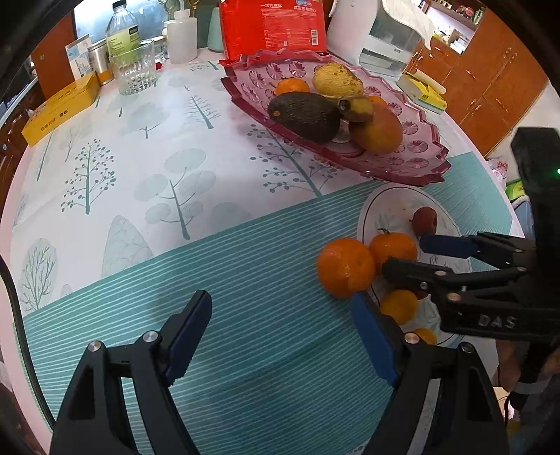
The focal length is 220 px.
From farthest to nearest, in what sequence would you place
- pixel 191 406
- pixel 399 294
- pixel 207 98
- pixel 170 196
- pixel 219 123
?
pixel 207 98
pixel 219 123
pixel 170 196
pixel 399 294
pixel 191 406

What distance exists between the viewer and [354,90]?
0.220 m

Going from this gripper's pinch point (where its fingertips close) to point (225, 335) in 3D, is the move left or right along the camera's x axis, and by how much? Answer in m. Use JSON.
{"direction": "left", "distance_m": 0.038}

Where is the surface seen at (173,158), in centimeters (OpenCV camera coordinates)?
(-11.0, -8.3, 19.7)

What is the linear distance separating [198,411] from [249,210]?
17.2 cm

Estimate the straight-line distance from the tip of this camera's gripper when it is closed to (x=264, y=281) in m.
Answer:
0.035

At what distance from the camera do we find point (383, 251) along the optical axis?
0.508ft

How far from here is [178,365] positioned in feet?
0.219

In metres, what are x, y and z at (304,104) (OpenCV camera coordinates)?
(0.025, -0.127, 0.178)

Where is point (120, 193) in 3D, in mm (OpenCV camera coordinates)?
(-158, -44, 170)

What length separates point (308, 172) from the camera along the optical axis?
8.55 inches

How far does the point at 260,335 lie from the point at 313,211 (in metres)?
0.118

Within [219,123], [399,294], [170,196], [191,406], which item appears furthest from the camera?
[219,123]

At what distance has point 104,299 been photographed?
13.0 cm

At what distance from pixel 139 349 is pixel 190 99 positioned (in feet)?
1.021

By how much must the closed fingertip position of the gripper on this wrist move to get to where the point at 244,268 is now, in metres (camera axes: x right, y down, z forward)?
(-0.027, -0.010, 0.034)

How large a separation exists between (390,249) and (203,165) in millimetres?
187

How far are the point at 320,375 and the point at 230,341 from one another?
0.243 feet

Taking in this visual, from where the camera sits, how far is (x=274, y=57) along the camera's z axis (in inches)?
8.84

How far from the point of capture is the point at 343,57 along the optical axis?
1.354ft

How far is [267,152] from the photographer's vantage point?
8.62 inches

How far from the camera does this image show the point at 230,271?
6.39 inches

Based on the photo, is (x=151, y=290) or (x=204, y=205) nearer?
(x=151, y=290)

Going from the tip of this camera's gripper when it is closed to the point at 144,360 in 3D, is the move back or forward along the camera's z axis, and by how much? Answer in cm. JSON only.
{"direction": "back", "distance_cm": 7.3}

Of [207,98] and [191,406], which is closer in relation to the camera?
[191,406]

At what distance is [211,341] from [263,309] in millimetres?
47

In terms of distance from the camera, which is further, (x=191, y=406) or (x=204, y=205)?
(x=204, y=205)
